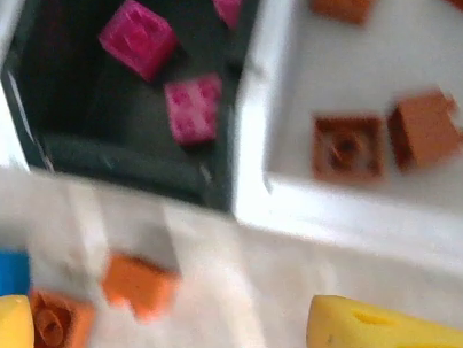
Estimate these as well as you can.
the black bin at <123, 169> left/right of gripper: left
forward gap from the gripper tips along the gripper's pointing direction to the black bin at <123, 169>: 13.8 cm
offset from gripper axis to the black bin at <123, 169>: left by 2.3 cm, then down by 4.0 cm
